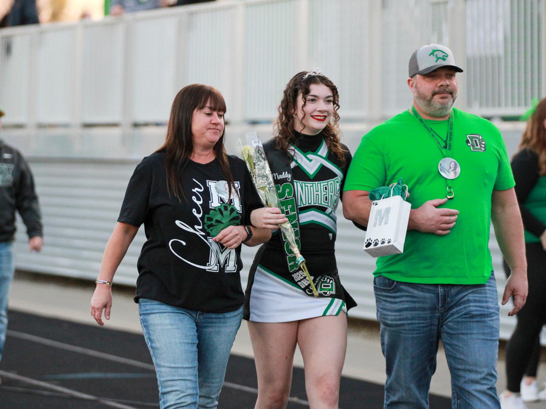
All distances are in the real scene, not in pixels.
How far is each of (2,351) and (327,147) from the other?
30.9 ft

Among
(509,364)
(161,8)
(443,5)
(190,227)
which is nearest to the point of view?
(190,227)

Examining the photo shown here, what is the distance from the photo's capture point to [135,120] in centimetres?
2580

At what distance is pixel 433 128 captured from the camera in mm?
8091

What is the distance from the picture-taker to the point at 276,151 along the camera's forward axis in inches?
335

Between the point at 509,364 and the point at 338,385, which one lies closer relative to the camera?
the point at 338,385

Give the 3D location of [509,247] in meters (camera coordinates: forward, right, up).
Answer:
(8.36, 1.24, -0.23)

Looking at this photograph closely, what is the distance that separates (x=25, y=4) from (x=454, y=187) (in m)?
24.0

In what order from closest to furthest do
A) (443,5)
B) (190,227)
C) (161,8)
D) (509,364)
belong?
(190,227)
(509,364)
(443,5)
(161,8)

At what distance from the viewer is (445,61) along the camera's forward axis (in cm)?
792

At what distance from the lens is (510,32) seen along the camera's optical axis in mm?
17539

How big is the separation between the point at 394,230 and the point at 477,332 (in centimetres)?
74

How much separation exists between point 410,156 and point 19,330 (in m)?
12.7

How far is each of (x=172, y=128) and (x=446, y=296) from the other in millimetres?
1647

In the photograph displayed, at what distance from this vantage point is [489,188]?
8012 millimetres

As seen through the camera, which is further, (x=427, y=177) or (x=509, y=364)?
(x=509, y=364)

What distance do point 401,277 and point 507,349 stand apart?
4.35 metres

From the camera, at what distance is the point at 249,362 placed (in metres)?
16.6

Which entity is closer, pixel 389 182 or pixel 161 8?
pixel 389 182

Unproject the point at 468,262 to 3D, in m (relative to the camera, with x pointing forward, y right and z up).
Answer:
(7.84, 0.96, -0.29)

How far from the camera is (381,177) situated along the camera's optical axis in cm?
818

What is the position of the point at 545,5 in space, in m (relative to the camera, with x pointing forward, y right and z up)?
(16.98, 2.91, 2.12)

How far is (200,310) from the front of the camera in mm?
7853
